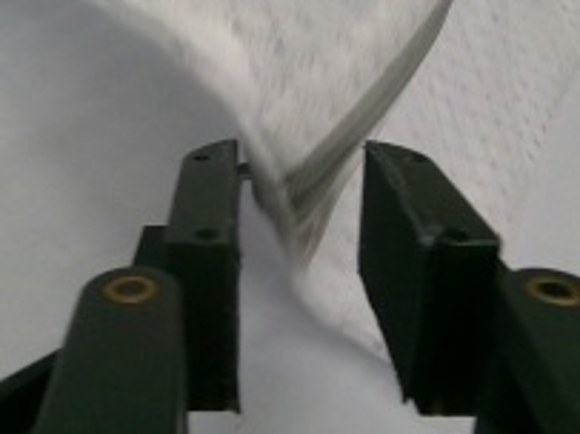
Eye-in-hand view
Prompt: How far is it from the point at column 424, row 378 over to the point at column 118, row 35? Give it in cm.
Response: 9.2 cm.

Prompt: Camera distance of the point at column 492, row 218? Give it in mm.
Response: 171 mm.

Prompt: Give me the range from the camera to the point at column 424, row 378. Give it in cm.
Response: 8.0 cm.

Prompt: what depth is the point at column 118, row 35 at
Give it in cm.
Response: 12.6 cm.

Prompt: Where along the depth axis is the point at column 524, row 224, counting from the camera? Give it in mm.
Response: 178 mm.

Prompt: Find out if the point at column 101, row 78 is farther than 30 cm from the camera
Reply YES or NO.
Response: NO.

